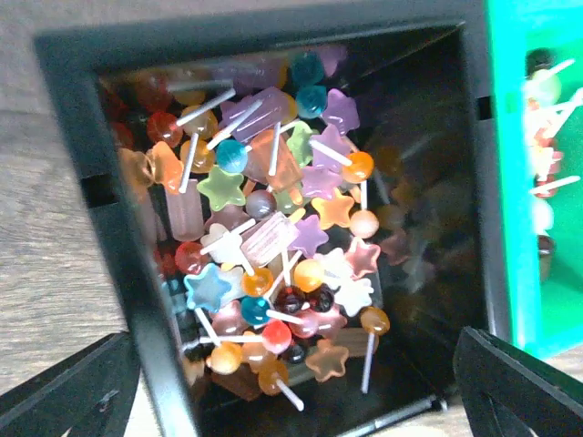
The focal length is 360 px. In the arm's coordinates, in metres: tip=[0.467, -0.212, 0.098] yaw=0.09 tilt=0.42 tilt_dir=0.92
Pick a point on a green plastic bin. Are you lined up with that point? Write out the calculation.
Green plastic bin: at (547, 309)
Going straight down, the gripper lands at: (251, 278)
Offset right in the image: about 0.171 m
Offset up in the image: about -0.031 m
Image right, in the arm's axes = (cos(yaw), sin(yaw)) = (cos(0.09), sin(0.09)) = (0.996, 0.090)
Image up, in the arm's axes = (-sin(yaw), cos(yaw)) = (-0.090, 0.996)
Move = offset right * image right + offset up * image up = 0.171 * (0.996, 0.090) + (-0.031) * (-0.090, 0.996) = (0.173, -0.015) m
New position = tip + move = (0.467, -0.212) + (0.173, -0.015) = (0.640, -0.227) m
Length of the move = sqrt(0.173^2 + (-0.015)^2) = 0.174 m
Lined up (within 0.02 m)? 0.174 >= 0.02, so no
